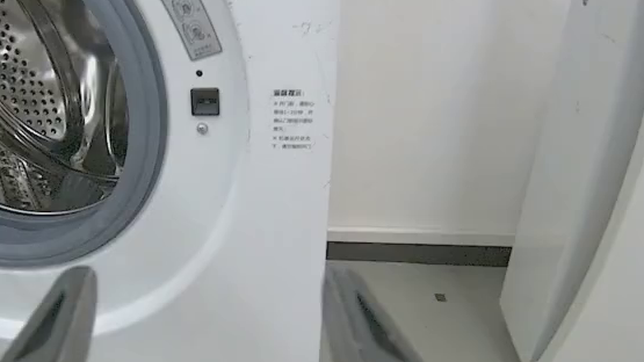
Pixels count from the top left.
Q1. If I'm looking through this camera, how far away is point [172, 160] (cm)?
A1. 46.6 cm

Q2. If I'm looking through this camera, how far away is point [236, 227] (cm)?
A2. 47.3 cm

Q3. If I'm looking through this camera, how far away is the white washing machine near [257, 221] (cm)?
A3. 47.0 cm

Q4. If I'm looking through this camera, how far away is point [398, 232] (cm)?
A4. 107.9 cm

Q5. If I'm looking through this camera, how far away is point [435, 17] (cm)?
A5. 91.9 cm

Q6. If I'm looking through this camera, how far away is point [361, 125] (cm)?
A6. 99.1 cm

